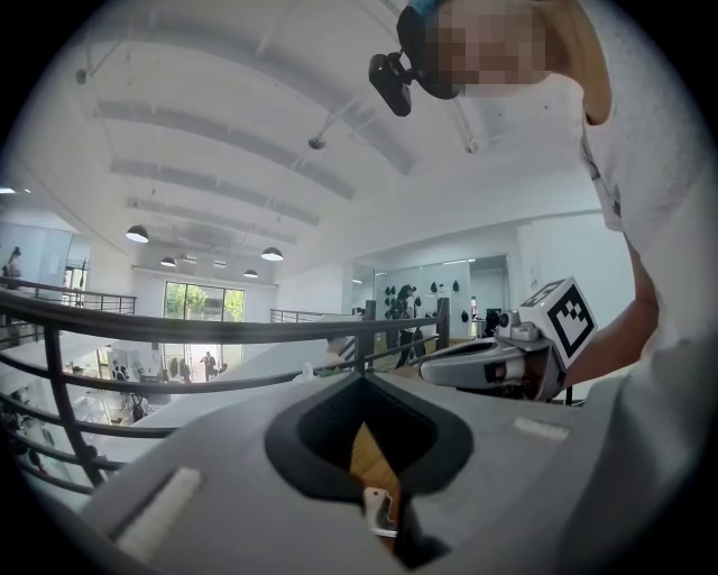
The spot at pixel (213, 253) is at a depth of 4.74 meters.
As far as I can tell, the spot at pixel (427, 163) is 2.46 meters from the camera.
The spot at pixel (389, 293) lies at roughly 4.88 meters from the camera.
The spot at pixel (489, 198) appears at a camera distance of 1.76 meters.
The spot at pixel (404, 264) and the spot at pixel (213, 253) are 6.34 meters apart.
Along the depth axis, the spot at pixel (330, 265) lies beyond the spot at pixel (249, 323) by 3.64 meters.
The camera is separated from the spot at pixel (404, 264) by 4.54 meters.
